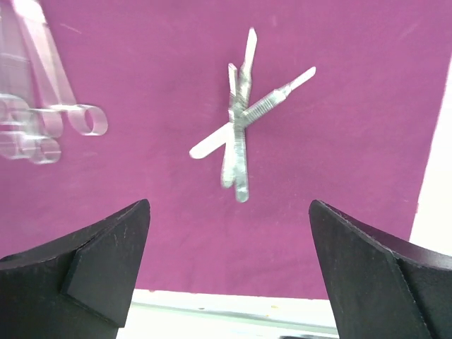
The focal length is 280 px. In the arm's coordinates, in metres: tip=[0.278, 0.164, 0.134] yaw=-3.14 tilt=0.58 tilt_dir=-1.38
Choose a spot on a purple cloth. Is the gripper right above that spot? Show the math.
Purple cloth: pixel (346, 143)
Spot straight below the gripper: (245, 154)
Gap right in the image ≈ 0.090 m
Gap up in the image ≈ 0.014 m
Image right, in the arm's axes = (cos(yaw), sin(yaw)) = (cos(-3.14), sin(-3.14)) = (-1.000, -0.002)
Image up, in the arm's axes = (-sin(yaw), cos(yaw)) = (0.002, -1.000)
Move = gap right · image right + gap up · image up = 0.090 · (-1.000, -0.002) + 0.014 · (0.002, -1.000) = (-0.090, -0.014) m
Goal = tip + move = (0.278, 0.164) + (-0.090, -0.014) = (0.188, 0.150) m
Length of the move = √((-0.090)² + (-0.014)²) = 0.091 m
Lined up (within 0.02 m)? 0.091 ≥ 0.02, so no
